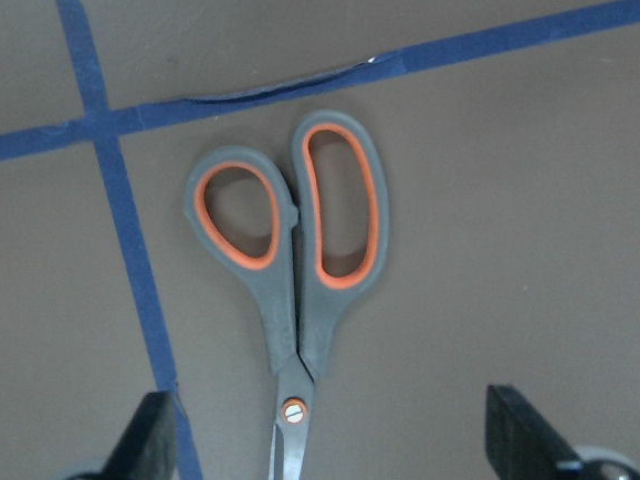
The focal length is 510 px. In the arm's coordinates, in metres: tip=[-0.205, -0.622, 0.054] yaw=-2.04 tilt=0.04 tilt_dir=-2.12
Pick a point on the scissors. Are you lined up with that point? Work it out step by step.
Scissors: pixel (297, 350)
Going straight down, the gripper lands at: (313, 346)
Offset right in the picture ≈ -0.007 m
Offset up in the picture ≈ -0.002 m
Picture right, in the arm's axes = (cos(yaw), sin(yaw)) = (cos(-2.04), sin(-2.04)) = (-0.452, -0.892)
Picture up, in the arm's axes = (-sin(yaw), cos(yaw)) = (0.892, -0.452)
Move = offset right × picture right + offset up × picture up = -0.007 × (-0.452, -0.892) + (-0.002) × (0.892, -0.452) = (0.001, 0.007) m
Target = tip + move = (-0.205, -0.622) + (0.001, 0.007) = (-0.204, -0.615) m
Distance to move = √(0.001² + 0.007²) = 0.007 m
Lined up (within 0.02 m)? 0.007 < 0.02, so yes
